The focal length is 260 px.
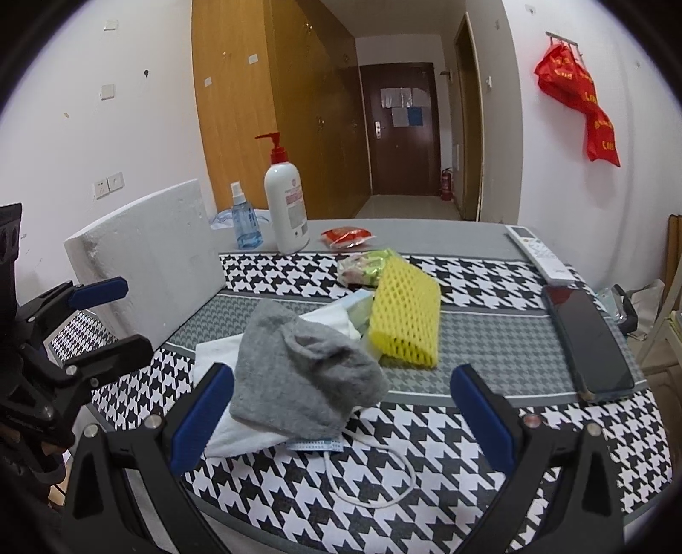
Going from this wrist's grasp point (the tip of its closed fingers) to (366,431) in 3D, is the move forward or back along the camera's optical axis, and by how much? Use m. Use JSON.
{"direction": "forward", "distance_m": 0.032}

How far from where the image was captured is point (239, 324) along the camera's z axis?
0.917 feet

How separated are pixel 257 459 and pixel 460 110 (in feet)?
10.04

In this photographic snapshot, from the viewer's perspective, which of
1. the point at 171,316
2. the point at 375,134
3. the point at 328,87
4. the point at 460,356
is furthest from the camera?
the point at 375,134

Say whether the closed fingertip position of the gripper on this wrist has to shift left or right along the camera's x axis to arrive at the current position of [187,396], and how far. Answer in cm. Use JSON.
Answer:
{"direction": "left", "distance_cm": 5.8}

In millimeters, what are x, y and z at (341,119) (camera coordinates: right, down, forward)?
(4, -1735, 2263)

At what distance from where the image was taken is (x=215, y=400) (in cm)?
8.8

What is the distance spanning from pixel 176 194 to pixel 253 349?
9.05 inches

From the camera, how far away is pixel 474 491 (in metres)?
0.11

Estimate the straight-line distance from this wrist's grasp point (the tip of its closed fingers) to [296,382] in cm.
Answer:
3.7

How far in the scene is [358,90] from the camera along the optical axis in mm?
2795

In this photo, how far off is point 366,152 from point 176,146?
284.0 centimetres

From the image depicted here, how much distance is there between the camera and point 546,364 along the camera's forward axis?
0.17 meters

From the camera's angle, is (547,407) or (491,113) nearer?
(547,407)

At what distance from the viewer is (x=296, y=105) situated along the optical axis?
4.517 ft

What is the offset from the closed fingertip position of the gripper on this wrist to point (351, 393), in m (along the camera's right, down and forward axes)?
(0.005, 0.018, 0.003)

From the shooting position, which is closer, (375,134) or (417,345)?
(417,345)

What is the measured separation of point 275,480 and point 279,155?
1.309ft

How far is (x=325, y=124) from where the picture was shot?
1862 millimetres

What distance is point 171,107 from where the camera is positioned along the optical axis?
3.395ft

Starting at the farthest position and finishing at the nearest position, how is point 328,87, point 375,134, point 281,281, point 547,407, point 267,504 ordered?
point 375,134
point 328,87
point 281,281
point 547,407
point 267,504

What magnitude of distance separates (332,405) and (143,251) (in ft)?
0.81

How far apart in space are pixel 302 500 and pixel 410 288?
19.9cm

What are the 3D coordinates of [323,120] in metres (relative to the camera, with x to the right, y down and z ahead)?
(-0.145, -1.406, 1.836)

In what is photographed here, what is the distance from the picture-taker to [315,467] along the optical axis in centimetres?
14.1

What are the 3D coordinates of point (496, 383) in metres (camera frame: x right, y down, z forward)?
(0.125, 0.075, 0.173)

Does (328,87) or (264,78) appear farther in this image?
(328,87)
